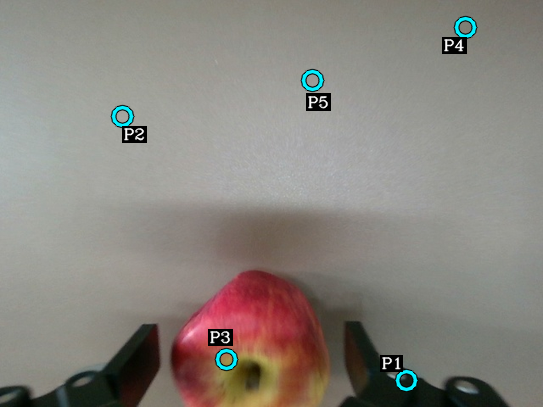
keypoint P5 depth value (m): 0.18
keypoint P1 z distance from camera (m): 0.10
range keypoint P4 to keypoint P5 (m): 0.09
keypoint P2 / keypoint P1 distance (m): 0.18
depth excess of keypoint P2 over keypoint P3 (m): 0.06
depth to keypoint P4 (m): 0.18
